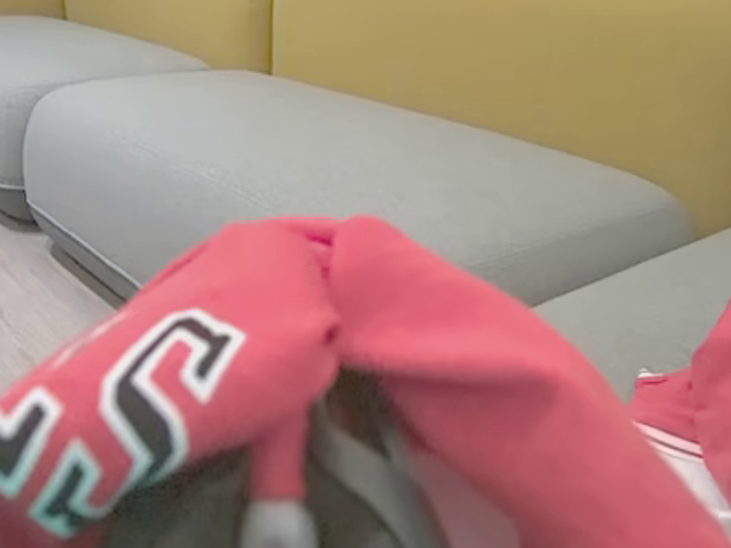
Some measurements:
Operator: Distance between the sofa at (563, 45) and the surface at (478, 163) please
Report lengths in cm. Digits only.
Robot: 32.6
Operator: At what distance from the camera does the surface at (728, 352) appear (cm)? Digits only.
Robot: 54.5
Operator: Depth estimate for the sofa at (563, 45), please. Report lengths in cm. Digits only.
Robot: 135.7
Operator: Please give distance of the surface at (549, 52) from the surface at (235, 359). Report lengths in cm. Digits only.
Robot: 138.4
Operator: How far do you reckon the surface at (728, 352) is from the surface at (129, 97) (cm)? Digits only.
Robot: 119.7
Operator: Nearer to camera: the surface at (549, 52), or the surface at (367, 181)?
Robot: surface at (367, 181)
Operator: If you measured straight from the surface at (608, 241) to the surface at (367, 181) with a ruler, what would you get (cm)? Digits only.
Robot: 30.6
